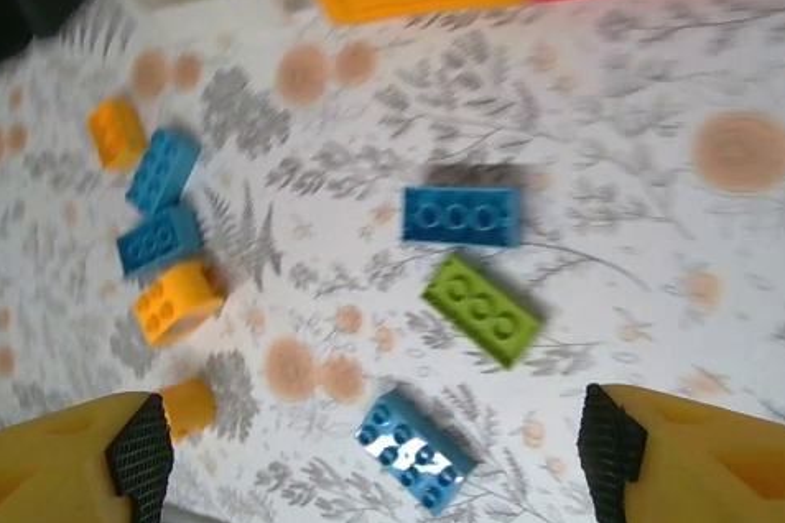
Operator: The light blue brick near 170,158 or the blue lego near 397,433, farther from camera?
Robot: the light blue brick
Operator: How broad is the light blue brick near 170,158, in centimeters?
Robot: roughly 3.6 cm
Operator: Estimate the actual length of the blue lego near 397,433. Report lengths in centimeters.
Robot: roughly 6.3 cm
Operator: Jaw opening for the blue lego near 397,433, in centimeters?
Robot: roughly 3.6 cm
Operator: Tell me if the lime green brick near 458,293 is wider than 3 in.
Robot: no
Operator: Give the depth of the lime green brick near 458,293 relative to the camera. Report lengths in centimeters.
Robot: roughly 36.0 cm
